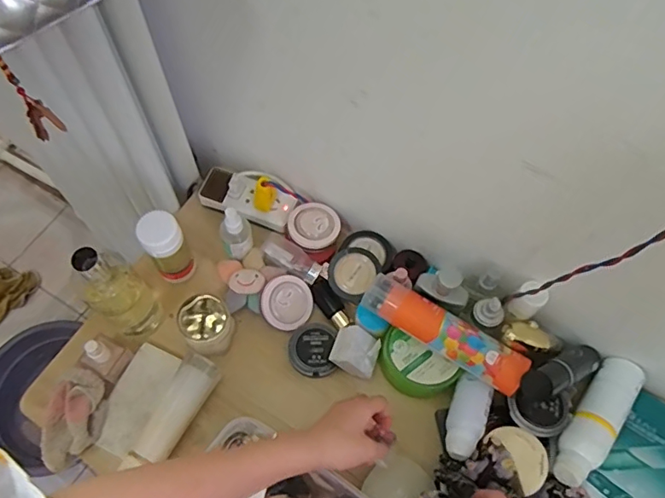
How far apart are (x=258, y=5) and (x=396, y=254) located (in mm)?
350

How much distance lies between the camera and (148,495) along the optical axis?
36.5 cm

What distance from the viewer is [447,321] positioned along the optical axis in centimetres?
60.1

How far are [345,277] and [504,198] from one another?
0.725 feet

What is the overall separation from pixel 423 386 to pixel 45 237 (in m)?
1.42

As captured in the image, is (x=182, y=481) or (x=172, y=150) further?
(x=172, y=150)

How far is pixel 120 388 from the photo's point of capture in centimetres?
63.5

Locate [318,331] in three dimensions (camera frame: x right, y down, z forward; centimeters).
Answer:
(-1.9, 11.0, 67.7)

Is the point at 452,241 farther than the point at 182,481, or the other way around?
the point at 452,241

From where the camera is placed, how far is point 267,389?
64.9 cm

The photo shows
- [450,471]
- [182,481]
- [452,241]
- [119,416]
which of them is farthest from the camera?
[452,241]

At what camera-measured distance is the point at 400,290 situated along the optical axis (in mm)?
614

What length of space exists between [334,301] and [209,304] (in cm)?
16.7

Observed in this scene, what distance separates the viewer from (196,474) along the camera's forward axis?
1.286 feet

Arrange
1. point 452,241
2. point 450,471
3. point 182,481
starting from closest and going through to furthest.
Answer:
point 182,481 < point 450,471 < point 452,241

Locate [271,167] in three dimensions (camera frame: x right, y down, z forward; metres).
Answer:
(-0.094, -0.122, 0.781)

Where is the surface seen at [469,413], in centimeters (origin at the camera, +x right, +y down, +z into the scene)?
(15.7, 19.0, 59.0)

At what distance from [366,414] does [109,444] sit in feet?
1.10

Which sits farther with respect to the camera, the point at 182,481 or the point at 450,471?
the point at 450,471

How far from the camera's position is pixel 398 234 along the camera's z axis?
0.73 m

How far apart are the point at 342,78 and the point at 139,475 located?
1.504 ft

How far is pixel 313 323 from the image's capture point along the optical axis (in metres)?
0.68

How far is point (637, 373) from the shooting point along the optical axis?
636mm
